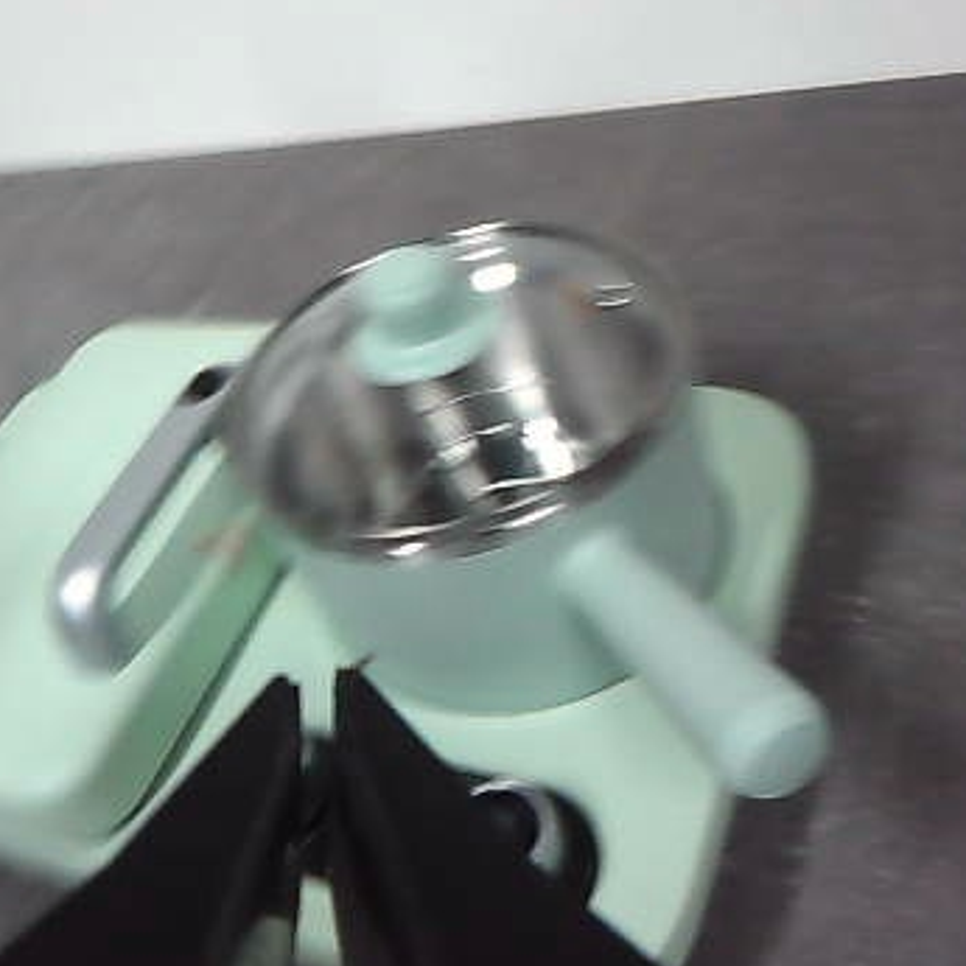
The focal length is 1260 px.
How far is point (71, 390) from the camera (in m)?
0.604
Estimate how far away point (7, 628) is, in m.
0.490
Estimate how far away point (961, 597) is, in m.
0.453
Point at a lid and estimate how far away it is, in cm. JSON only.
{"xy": [460, 390], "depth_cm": 41.5}
